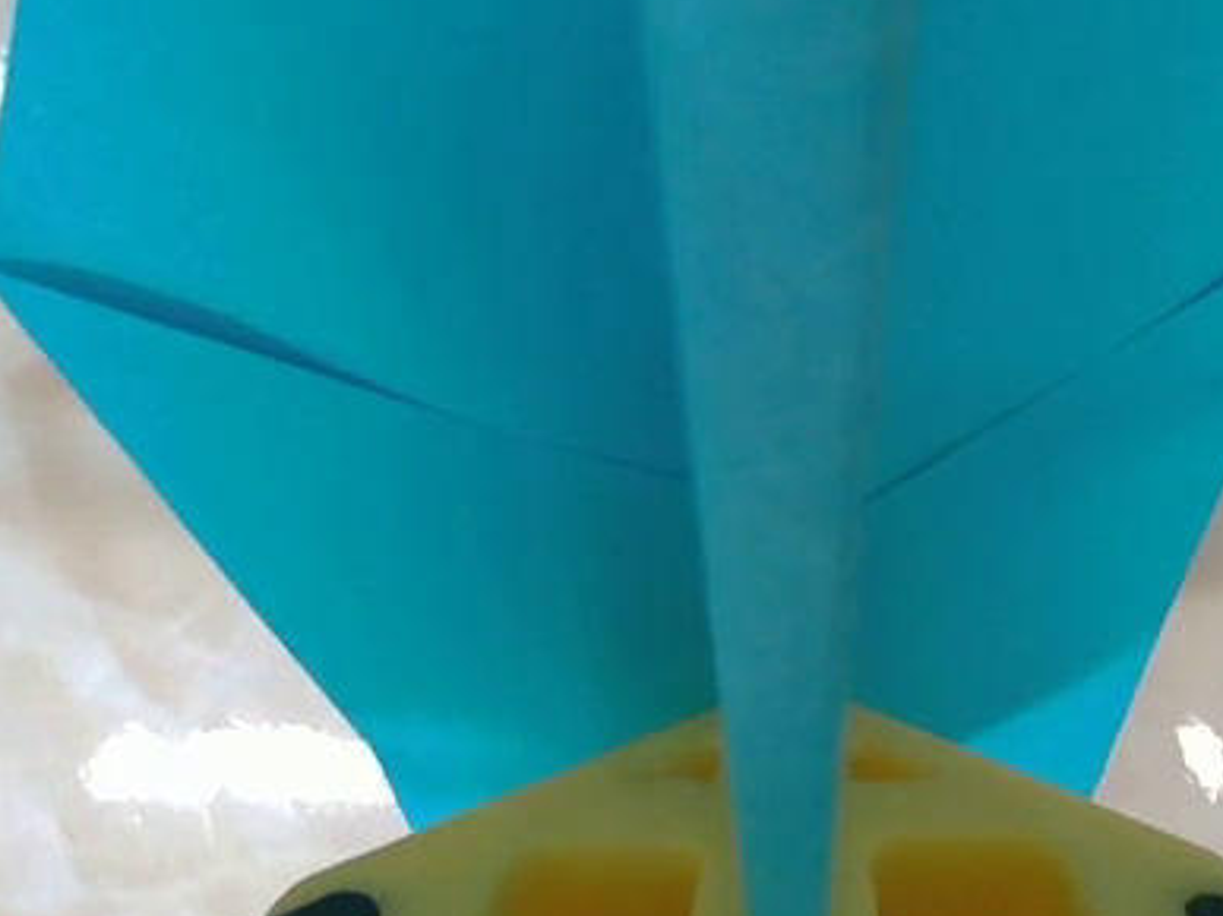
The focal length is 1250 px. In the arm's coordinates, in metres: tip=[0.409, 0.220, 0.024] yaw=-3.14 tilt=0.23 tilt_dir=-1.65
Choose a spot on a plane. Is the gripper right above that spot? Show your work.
Plane: at (406, 90)
Going straight down, the gripper lands at: (786, 674)
Offset right in the picture ≈ -0.028 m
Offset up in the picture ≈ 0.049 m
Picture right, in the arm's axes = (cos(yaw), sin(yaw)) = (cos(-3.14), sin(-3.14)) = (-1.000, -0.002)
Picture up, in the arm's axes = (-sin(yaw), cos(yaw)) = (0.002, -1.000)
Move = offset right * picture right + offset up * picture up = -0.028 * (-1.000, -0.002) + 0.049 * (0.002, -1.000) = (0.028, -0.049) m
Target = tip + move = (0.409, 0.220) + (0.028, -0.049) = (0.437, 0.171) m
Length of the move = sqrt(0.028^2 + (-0.049)^2) = 0.056 m
Lined up (within 0.02 m)? 0.056 >= 0.02, so no
